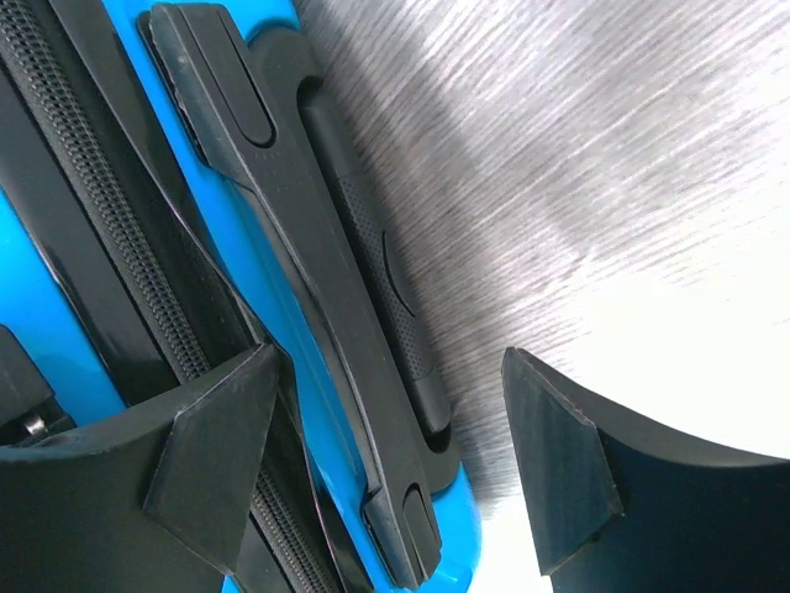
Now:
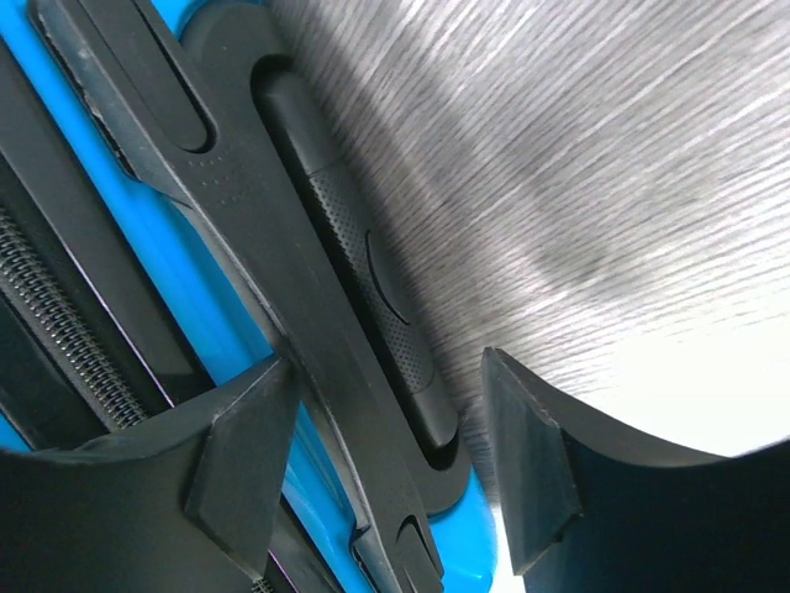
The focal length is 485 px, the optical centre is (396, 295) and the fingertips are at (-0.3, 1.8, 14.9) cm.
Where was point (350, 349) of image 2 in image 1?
[369, 328]
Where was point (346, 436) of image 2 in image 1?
[364, 401]
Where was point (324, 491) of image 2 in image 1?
[340, 456]
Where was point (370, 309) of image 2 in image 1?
[383, 299]
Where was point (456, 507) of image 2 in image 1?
[447, 491]
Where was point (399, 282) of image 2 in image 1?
[405, 280]
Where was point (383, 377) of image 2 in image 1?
[392, 359]
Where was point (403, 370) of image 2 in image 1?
[408, 357]
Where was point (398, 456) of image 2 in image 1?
[405, 428]
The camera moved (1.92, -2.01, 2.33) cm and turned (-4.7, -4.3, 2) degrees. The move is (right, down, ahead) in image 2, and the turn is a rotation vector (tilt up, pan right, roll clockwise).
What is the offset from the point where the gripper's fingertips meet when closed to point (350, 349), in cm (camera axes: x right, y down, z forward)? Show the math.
Match in image 1: (369, 328)
Lens distortion: small
Without the rotation = (369, 328) rotated by (4.7, 4.3, -2) degrees = (406, 288)
Shift in y = 288 − 349 = -61 px
Pixels from centre = 288 − 295 = -7 px
Depth = (focal length × move down − pixels from centre × move ahead) ÷ shift = (485 × (-2.01) − (-7) × 2.33) ÷ (-61) = (-974.85 − (-16.31)) ÷ (-61) = -958.54 ÷ (-61) = 15.7 cm
Right of the camera = (x − centre x) × depth ÷ focal length = (350 − 396) × 15.7 ÷ 485 = -1.5 cm
Down from the camera = (y − centre y) × depth ÷ focal length = (349 − 295) × 15.7 ÷ 485 = 1.7 cm
From the fingertips = (right, down, depth) − fingertips = (-1.5, 1.7, 15.7) − (-0.3, 1.8, 14.9) = (-1.2, -0.1, 0.8) cm
Between the fingers? maybe
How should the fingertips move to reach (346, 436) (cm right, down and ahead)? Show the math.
Match in image 1: (364, 401)
Lens distortion: small
Without the rotation = (364, 401) rotated by (4.7, 4.3, -2) degrees = (404, 360)
Shift in y = 360 − 436 = -76 px
Pixels from centre = 360 − 295 = 65 px
Depth = (focal length × move down − pixels from centre × move ahead) ÷ shift = (485 × (-2.01) − 65 × 2.33) ÷ (-76) = (-974.85 − 151.45) ÷ (-76) = -1126.3 ÷ (-76) = 14.8 cm
Right of the camera = (x − centre x) × depth ÷ focal length = (346 − 396) × 14.8 ÷ 485 = -1.5 cm
Down from the camera = (y − centre y) × depth ÷ focal length = (436 − 295) × 14.8 ÷ 485 = 4.3 cm
From the fingertips = (right, down, depth) − fingertips = (-1.5, 4.3, 14.8) − (-0.3, 1.8, 14.9) = (-1.2, 2.5, -0.1) cm
Between the fingers? maybe
